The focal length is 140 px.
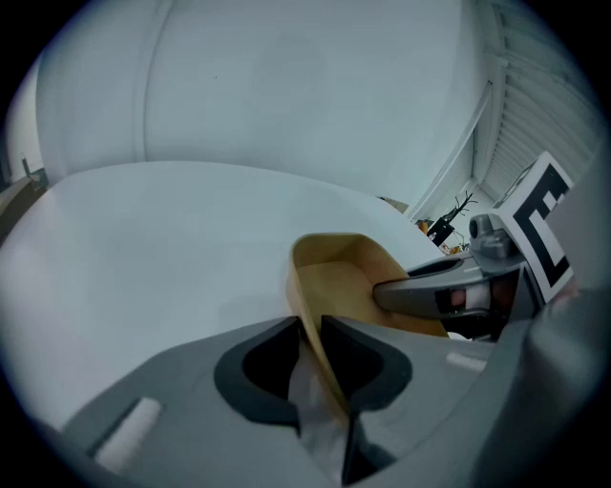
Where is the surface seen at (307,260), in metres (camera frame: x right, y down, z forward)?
(0.001, 0.015, 0.139)

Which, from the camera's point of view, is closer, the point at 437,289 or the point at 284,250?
the point at 437,289

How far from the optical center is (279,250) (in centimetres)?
16.6

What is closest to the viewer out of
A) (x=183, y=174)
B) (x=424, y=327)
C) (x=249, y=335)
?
(x=249, y=335)

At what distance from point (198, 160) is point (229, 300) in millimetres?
388

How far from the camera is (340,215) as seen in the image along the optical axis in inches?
11.35

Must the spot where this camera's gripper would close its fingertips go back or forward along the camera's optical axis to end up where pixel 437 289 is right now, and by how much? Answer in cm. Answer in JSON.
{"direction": "back", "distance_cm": 2.9}

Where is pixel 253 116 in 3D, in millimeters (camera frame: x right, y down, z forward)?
(-135, -327, 277)

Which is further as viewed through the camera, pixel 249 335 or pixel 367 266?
pixel 367 266

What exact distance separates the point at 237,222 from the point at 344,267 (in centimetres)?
14.1

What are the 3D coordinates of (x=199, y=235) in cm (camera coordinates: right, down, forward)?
(-11.9, -1.1, 13.6)

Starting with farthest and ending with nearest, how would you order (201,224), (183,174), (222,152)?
(222,152) > (183,174) > (201,224)

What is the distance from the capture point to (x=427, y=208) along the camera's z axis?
1.89 meters

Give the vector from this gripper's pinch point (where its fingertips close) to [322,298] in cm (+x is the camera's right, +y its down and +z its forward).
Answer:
(0.6, -0.4, 1.9)

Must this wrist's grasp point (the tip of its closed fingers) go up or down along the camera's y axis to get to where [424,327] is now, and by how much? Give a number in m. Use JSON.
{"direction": "down", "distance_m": 0.027}

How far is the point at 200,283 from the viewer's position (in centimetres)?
10.5

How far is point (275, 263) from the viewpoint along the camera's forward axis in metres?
0.15

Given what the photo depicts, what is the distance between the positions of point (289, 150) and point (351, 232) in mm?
326

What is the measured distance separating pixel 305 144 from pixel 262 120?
0.499 feet

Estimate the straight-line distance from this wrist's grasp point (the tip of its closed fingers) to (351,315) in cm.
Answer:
4.2

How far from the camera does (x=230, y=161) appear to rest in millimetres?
333

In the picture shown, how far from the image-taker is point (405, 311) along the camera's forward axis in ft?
0.38

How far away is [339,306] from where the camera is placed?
0.424ft

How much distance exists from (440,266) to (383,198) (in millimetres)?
826

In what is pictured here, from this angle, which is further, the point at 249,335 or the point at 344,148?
the point at 344,148

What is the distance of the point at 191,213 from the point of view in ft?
0.50

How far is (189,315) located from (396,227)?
46.3 centimetres
